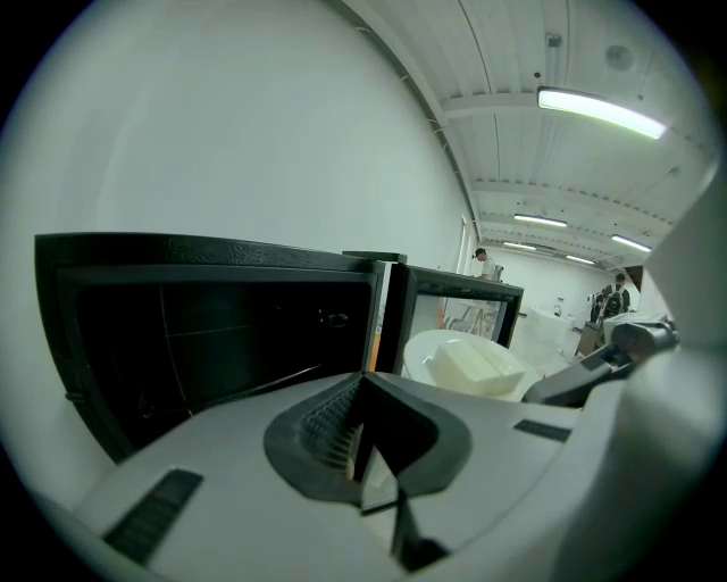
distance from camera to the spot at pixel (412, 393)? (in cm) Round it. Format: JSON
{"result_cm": 8}
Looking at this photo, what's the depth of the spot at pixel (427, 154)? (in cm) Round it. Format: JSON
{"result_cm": 133}
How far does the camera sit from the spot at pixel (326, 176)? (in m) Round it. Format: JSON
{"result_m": 0.65}
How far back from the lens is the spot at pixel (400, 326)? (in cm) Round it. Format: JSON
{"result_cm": 24}
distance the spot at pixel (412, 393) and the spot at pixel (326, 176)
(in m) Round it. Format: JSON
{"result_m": 0.81}
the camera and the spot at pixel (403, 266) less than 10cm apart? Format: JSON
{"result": false}
